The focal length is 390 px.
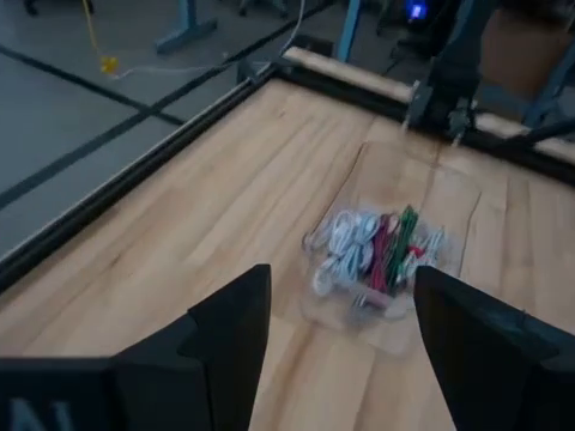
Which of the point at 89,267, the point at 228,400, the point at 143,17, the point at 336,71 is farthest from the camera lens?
the point at 143,17

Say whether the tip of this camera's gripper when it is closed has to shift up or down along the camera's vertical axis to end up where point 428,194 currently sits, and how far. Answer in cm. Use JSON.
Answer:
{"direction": "up", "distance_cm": 5.6}

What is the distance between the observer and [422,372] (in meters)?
0.420

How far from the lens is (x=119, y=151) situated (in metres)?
1.979

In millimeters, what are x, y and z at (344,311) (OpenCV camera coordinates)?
(69, 116, 464)

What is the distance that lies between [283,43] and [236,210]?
10.395 feet

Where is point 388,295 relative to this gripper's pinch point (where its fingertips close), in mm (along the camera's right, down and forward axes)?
(112, 81, 377)

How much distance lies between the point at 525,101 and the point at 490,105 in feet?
0.656

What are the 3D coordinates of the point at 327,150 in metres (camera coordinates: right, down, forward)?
(0.073, -0.118, 0.700)

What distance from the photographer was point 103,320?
421 millimetres

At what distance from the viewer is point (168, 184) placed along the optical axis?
0.580m

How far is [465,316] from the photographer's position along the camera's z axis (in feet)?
0.248

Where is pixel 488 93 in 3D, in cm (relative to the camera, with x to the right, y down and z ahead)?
(127.6, -77.4, 238.0)

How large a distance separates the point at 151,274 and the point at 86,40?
2.934 m

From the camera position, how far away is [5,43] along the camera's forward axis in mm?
2576

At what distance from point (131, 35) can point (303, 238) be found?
9.934ft

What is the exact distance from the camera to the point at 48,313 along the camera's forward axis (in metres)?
0.420

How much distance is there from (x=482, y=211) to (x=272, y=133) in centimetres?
39.2

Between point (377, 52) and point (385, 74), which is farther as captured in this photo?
point (377, 52)

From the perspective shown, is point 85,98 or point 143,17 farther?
point 143,17

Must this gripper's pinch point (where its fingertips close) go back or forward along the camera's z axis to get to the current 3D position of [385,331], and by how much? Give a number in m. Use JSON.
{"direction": "forward", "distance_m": 0.343}

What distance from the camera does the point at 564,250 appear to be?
0.596 metres

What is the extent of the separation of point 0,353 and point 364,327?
372 mm

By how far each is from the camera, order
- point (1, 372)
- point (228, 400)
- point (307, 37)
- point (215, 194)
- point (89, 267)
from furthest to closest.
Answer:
point (307, 37), point (215, 194), point (89, 267), point (228, 400), point (1, 372)

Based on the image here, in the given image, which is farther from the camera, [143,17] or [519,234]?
[143,17]

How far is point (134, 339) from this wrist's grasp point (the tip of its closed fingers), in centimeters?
36.6

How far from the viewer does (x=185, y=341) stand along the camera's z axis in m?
0.064
